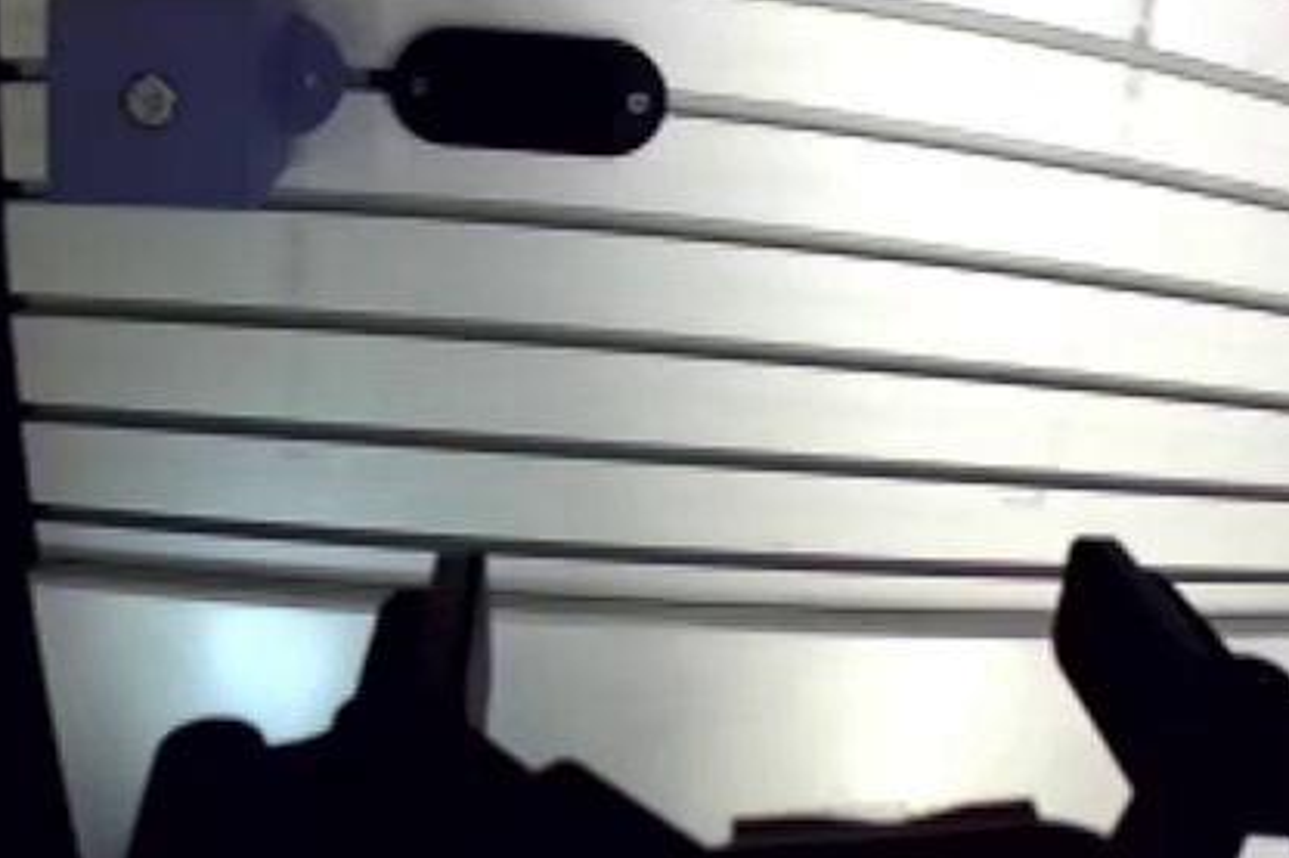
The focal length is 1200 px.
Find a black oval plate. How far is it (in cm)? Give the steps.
Location: (515, 88)
Opposite edges: (516, 151), (525, 30)
Apparent size = sqrt((525 - 516)**2 + (151 - 30)**2) = 121 px
Real size ~ 4.6 cm
Distance = focal length * real size / apparent size = 1200 * 4.6 / 121 = 45.6 cm
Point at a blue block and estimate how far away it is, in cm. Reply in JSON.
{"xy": [168, 100], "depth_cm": 36.8}
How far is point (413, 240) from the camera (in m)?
0.47
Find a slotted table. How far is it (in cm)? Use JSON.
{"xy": [813, 370], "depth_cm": 49.9}
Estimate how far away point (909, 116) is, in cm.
45.3
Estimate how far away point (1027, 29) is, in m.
0.45
